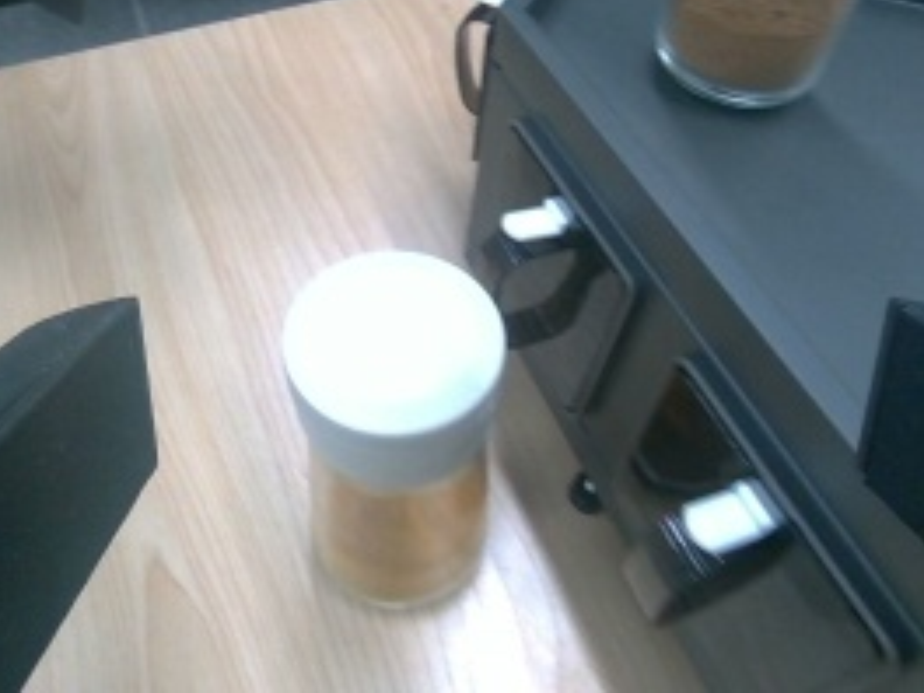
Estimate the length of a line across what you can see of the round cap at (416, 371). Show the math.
Actual size ≈ 6.9 cm
Edges: (288, 371), (498, 371)
Apparent size = 498 - 288 = 210 px
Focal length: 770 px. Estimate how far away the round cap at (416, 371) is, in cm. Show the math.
Depth = focal length * actual size / apparent size = 770 * 6.9 / 210 = 25.3 cm
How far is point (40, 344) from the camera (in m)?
0.08
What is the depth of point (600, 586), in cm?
31.5
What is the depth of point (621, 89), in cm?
31.8
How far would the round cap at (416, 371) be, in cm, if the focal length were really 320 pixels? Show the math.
Depth = focal length * actual size / apparent size = 320 * 6.9 / 210 = 10.5 cm
